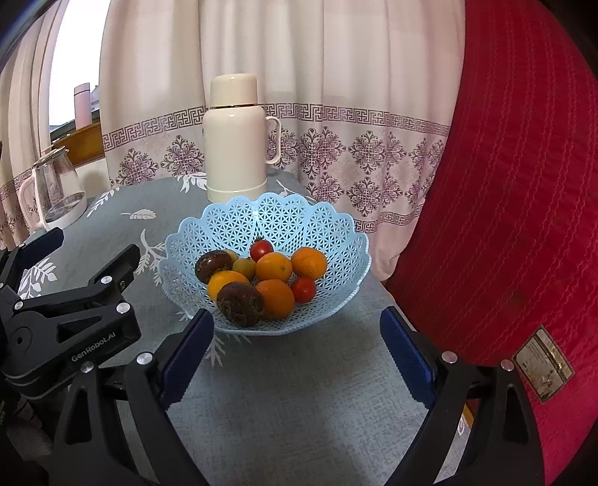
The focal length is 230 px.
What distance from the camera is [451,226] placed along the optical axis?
806 mm

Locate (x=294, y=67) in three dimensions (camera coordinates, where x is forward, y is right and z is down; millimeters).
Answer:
(501, -6, -501)

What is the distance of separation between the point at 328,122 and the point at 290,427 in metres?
0.75

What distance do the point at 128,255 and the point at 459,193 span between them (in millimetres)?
1029

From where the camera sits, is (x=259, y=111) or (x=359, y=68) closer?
(x=259, y=111)

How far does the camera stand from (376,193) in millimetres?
769

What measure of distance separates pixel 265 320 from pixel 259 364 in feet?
0.14

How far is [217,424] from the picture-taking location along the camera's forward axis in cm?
12.4

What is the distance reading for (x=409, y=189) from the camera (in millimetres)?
815

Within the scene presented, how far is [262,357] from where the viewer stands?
7.05 inches

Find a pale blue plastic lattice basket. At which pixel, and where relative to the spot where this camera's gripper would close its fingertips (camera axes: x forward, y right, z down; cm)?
[348, 239], offset (12.9, 5.7, -4.4)

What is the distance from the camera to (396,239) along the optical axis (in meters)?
0.96

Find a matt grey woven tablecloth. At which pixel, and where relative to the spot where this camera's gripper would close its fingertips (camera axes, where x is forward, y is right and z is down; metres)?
(299, 404), offset (0.014, 0.001, 0.081)

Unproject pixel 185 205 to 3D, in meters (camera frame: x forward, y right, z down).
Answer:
(0.408, -0.216, -0.081)

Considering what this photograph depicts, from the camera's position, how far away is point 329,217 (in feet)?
0.95

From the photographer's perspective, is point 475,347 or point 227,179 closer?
point 227,179

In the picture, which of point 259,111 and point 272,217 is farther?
point 259,111

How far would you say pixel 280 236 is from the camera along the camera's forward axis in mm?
313

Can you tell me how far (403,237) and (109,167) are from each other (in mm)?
1151
